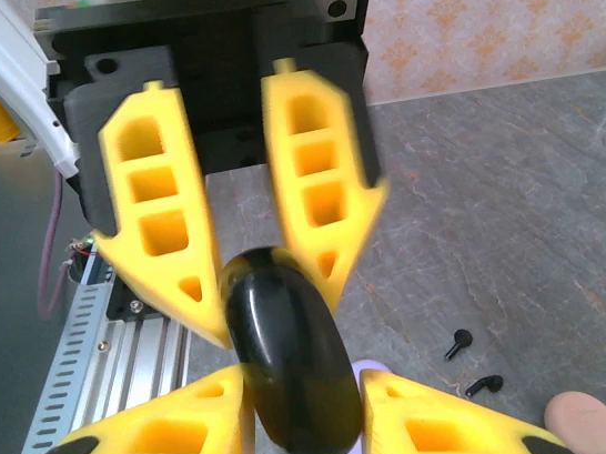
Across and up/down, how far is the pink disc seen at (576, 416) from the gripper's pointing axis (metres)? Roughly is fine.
Right by 0.20 m, down by 0.20 m
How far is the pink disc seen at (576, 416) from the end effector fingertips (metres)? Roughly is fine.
About 0.33 m
